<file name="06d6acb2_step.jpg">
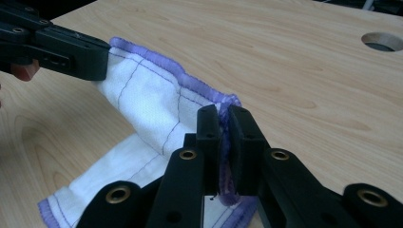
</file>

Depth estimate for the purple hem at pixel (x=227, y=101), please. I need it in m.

0.099 m.

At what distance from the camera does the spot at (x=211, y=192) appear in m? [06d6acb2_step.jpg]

0.081 m.

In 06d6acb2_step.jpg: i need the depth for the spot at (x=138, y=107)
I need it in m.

0.112 m.

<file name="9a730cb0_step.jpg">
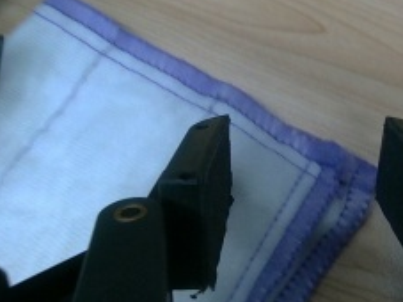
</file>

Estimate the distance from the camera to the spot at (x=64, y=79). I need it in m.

0.141 m.

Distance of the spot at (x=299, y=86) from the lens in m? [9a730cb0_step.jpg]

0.132 m.

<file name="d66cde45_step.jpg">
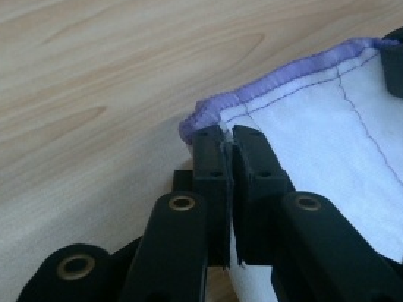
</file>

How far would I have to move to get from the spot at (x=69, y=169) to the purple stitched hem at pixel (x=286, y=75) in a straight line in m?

0.094 m.

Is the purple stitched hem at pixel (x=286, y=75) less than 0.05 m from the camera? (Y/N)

N.

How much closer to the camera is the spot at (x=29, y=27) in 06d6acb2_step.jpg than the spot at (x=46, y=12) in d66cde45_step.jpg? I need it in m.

0.029 m.

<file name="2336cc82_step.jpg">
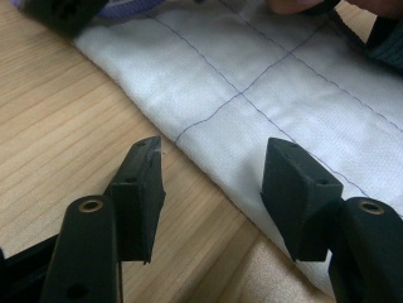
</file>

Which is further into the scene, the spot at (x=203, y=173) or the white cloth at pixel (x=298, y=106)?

The white cloth at pixel (x=298, y=106).

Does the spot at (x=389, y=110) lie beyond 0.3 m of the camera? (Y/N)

N.

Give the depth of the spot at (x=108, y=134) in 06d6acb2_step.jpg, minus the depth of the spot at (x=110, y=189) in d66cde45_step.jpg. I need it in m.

0.097 m.

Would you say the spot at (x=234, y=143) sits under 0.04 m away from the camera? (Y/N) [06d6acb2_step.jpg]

N.

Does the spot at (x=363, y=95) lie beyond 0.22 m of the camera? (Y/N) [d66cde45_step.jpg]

N.

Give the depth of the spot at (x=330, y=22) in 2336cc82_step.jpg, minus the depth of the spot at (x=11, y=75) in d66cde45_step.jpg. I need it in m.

0.028 m.

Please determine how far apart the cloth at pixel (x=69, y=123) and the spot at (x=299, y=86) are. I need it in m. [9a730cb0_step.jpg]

0.076 m.

